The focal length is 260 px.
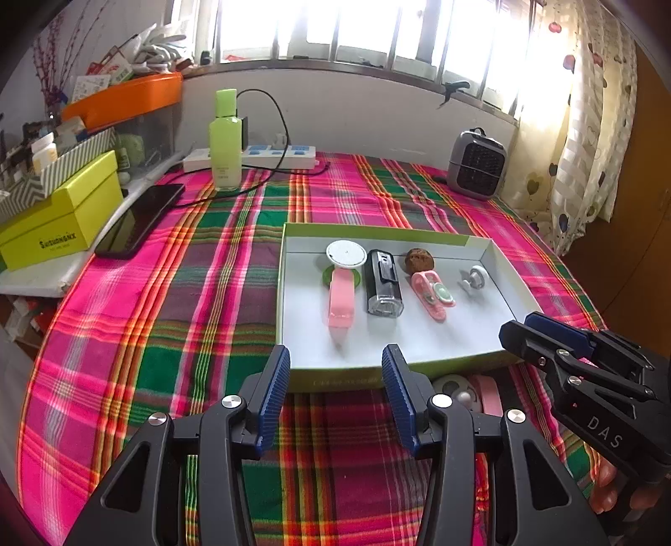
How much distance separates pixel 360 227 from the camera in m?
0.245

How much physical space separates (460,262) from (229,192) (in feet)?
1.096

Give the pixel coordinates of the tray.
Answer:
(296, 371)

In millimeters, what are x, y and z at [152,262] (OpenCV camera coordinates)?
(-196, -25, 226)

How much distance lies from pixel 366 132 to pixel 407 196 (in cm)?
29.6

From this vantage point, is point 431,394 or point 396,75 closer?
point 431,394

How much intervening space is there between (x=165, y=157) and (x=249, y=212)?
0.400 m

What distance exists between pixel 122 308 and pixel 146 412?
10.8cm

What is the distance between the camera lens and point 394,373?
0.315ft

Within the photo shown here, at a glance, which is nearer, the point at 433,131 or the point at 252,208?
the point at 252,208

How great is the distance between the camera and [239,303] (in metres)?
0.206

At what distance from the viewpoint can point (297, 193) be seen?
350 millimetres

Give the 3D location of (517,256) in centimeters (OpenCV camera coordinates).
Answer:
(28.1, -4.4, 32.5)

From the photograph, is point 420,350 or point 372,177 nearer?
point 420,350

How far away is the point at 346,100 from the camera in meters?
0.507

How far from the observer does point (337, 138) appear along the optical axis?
1.880 ft

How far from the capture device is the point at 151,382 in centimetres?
14.4

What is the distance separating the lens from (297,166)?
0.425 meters
